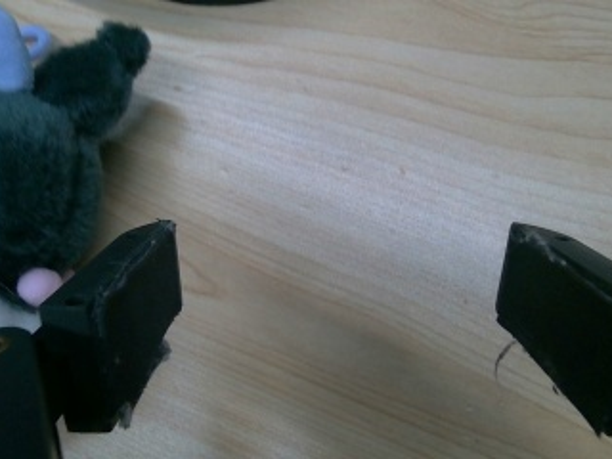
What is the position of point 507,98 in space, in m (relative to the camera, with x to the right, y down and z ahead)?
(0.075, -0.049, 0.154)

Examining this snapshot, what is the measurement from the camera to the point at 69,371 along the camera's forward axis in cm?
6.4

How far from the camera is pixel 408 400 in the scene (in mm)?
126

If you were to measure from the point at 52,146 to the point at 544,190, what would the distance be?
152mm

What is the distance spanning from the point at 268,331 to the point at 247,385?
1.7 cm

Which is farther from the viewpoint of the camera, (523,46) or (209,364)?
(523,46)

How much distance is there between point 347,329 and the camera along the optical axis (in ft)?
0.431

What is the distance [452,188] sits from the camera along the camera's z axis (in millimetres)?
144

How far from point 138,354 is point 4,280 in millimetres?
49

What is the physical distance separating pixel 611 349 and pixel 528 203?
87mm

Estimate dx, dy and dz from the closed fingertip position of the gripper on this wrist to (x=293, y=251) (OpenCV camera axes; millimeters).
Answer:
(-12, 1, 25)

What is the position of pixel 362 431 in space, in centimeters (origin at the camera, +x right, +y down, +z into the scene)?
(1.7, 6.0, 12.4)

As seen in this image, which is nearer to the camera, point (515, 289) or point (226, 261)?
point (515, 289)

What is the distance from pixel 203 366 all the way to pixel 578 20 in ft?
0.624

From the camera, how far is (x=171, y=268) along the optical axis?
0.092 metres

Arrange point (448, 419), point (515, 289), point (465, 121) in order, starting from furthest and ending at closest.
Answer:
1. point (465, 121)
2. point (448, 419)
3. point (515, 289)

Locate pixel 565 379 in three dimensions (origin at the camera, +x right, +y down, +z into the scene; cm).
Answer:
(4.8, 2.8, 7.7)

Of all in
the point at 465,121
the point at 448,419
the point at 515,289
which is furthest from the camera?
the point at 465,121

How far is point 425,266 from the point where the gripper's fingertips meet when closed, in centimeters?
4.0

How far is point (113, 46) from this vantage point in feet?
0.404

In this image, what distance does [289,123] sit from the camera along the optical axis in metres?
0.149

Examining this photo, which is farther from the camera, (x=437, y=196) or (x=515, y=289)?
(x=437, y=196)

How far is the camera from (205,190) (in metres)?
0.142

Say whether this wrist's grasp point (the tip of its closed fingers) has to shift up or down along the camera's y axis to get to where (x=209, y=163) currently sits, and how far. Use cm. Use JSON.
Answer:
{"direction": "up", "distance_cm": 2.9}

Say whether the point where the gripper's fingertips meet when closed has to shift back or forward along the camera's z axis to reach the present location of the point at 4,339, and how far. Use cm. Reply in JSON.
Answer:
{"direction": "back", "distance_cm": 5.1}

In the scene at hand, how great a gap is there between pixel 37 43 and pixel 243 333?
13.3cm

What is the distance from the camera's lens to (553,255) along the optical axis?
79mm
